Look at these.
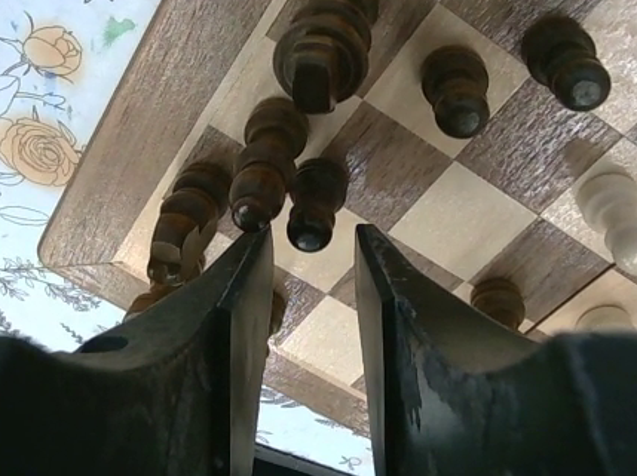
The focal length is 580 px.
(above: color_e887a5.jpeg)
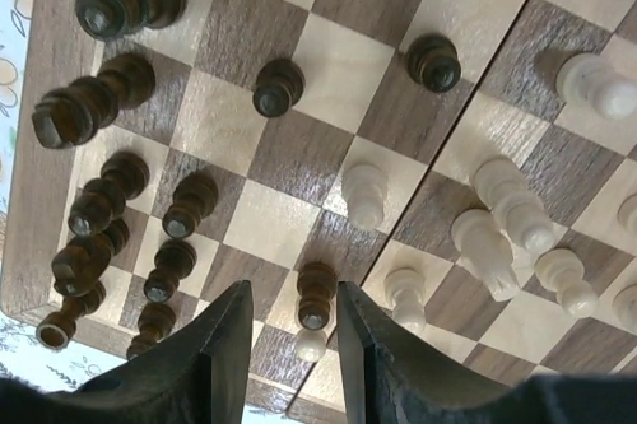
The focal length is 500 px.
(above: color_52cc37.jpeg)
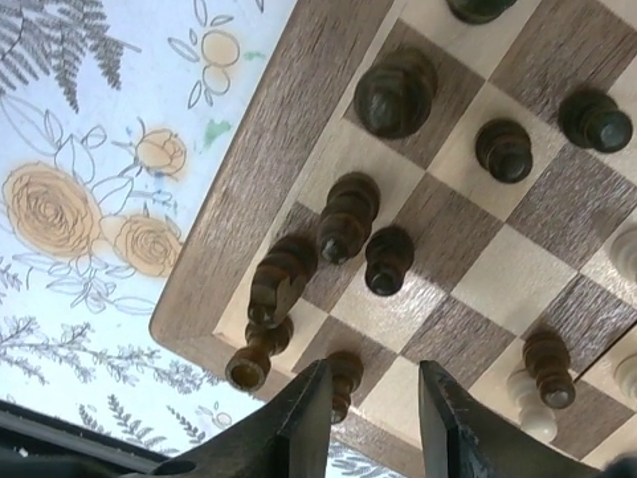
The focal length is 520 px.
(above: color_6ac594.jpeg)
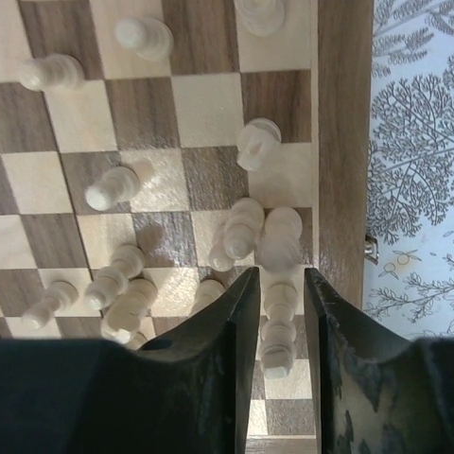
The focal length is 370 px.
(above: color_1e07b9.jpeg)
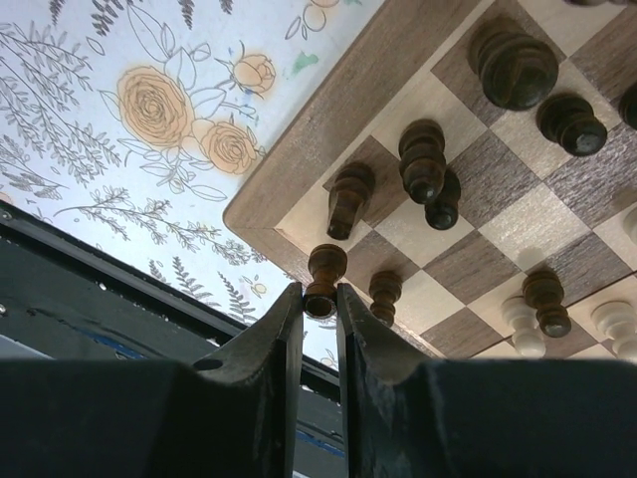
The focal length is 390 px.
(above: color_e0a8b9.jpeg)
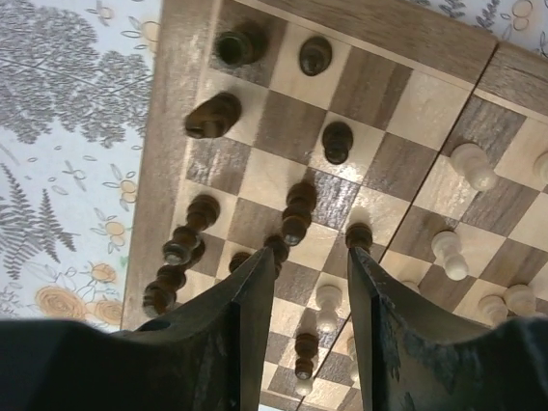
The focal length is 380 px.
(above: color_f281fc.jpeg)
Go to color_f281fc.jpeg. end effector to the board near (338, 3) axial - 8.7 cm
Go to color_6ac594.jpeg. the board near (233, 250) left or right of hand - left
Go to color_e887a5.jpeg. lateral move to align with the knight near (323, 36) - right: 0.3 cm
